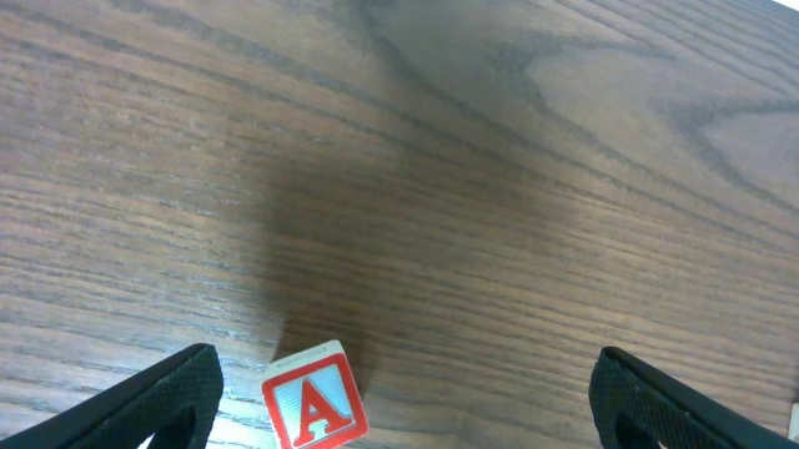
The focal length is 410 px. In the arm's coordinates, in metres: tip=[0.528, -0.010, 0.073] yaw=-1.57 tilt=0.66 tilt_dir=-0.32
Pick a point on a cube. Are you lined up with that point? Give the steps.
Cube: at (315, 402)
Going straight down, the gripper lands at: (353, 334)
Offset right in the picture ≈ -0.017 m
Offset up in the picture ≈ -0.019 m
Picture right, in the arm's axes = (cos(yaw), sin(yaw)) = (cos(-1.57), sin(-1.57)) = (0.001, -1.000)
Picture up, in the arm's axes = (-sin(yaw), cos(yaw)) = (1.000, 0.001)
Move = offset right × picture right + offset up × picture up = -0.017 × (0.001, -1.000) + (-0.019) × (1.000, 0.001) = (-0.019, 0.017) m
New position = tip + move = (0.528, -0.010) + (-0.019, 0.017) = (0.509, 0.007) m
Length of the move = √((-0.019)² + 0.017²) = 0.025 m
Lined up (within 0.02 m)? 0.025 ≥ 0.02, so no
